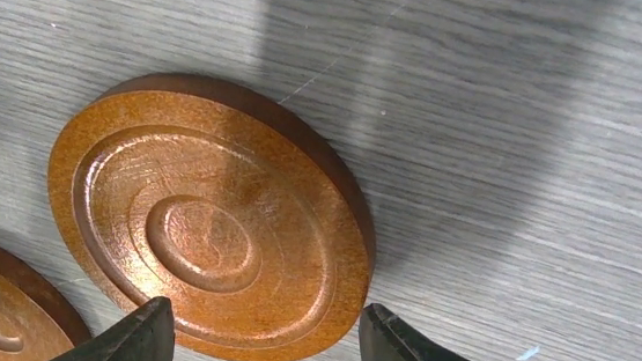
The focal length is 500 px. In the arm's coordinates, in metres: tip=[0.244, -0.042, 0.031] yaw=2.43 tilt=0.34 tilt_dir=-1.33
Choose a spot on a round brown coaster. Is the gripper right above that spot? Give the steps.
Round brown coaster: pixel (211, 212)
Spot straight below the gripper: (279, 276)
Gap right in the picture ≈ -0.022 m
Gap up in the picture ≈ 0.019 m
Picture right, in the arm's axes = (cos(yaw), sin(yaw)) = (cos(2.43), sin(2.43)) = (-0.757, 0.653)
Picture up, in the arm's axes = (-sin(yaw), cos(yaw)) = (-0.653, -0.757)
Move = gap right * picture right + gap up * picture up = -0.022 * (-0.757, 0.653) + 0.019 * (-0.653, -0.757) = (0.004, -0.029) m
New position = tip + move = (0.244, -0.042) + (0.004, -0.029) = (0.248, -0.071) m
Distance to move = sqrt(0.004^2 + (-0.029)^2) = 0.029 m
Lined up (within 0.02 m)? 0.029 >= 0.02, so no
